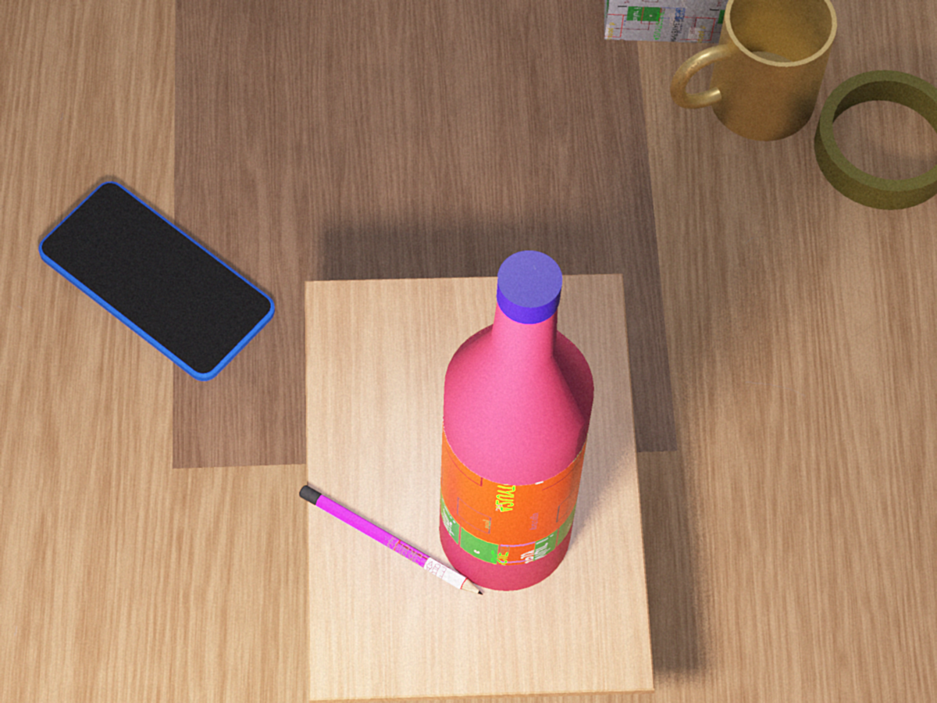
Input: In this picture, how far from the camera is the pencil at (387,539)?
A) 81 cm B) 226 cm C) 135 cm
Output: C)
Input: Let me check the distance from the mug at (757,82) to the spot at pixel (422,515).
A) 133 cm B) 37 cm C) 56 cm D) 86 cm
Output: B)
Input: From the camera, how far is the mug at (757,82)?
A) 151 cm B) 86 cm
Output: A)
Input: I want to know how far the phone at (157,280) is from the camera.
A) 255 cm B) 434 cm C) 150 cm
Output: C)
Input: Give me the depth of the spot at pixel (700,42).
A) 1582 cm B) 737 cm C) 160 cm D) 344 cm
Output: C)
